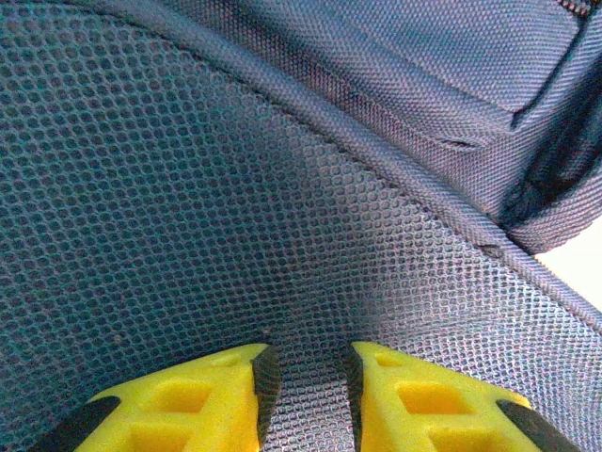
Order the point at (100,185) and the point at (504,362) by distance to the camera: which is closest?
the point at (100,185)
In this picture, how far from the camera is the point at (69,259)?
3.1 inches
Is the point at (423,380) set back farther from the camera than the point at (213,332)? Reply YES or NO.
NO
